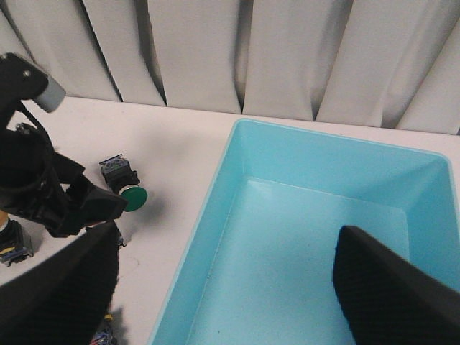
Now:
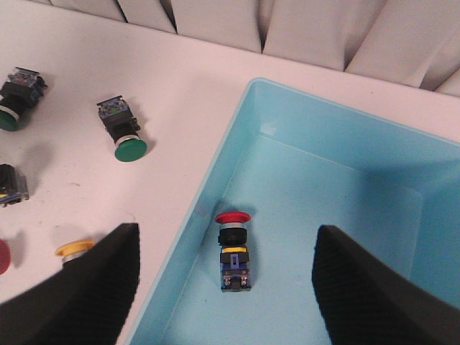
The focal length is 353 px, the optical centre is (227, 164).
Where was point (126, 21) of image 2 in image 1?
[122, 101]
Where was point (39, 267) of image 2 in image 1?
hidden
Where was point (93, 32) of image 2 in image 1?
[93, 112]
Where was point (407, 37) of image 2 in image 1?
[359, 81]
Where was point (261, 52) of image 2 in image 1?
[241, 113]
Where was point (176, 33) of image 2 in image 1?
[166, 106]
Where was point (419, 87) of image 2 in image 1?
[381, 126]
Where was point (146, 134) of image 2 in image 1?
[145, 186]
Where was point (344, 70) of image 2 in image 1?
[314, 120]
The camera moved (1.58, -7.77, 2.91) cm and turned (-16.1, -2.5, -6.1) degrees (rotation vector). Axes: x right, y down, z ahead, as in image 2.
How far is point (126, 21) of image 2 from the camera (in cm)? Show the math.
Same point in image 1: (122, 101)
Lens distortion: small
With the camera's turn undone = (122, 101) rotated by (16.1, 2.5, 6.1) degrees = (142, -20)
Parallax in y = -20 − 21 = -41 px
Pixels from centre = -20 − 164 = -184 px
Depth = (focal length × move down − pixels from centre × move ahead) ÷ parallax = (353 × (-7.77) − (-184) × 2.91) ÷ (-41) = (-2742.81 − (-535.44)) ÷ (-41) = -2207.37 ÷ (-41) = 53.8 cm
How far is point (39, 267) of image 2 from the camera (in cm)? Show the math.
Same point in image 1: hidden, so can't triangulate
Estimated depth ≈ 38.4 cm
